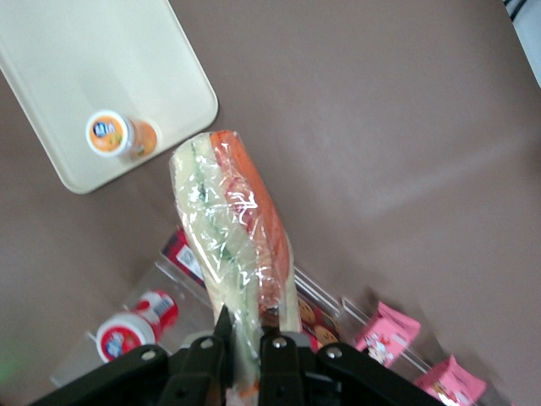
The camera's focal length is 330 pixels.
Compute the depth of the point at (367, 304) in camera coordinates. (Unit: mm) Just the number.
=> 465
What's the depth to the sandwich at (232, 229)? (Unit: mm) Just the number.
=> 147
Camera-to-point at (510, 67) range? (Unit: mm) Just the number.
=> 412
Find the real distance, not the image one, between the point at (510, 67) and the sandwich at (232, 229). (Unit: mm) Just the number.
=> 456
Compute the norm of the vector from the point at (79, 119) to the point at (138, 261). (Unit: mm) Just the number.
=> 228
How far apart, point to point, are the point at (284, 43) and the point at (448, 314)? (Unit: mm) Just the number.
=> 438
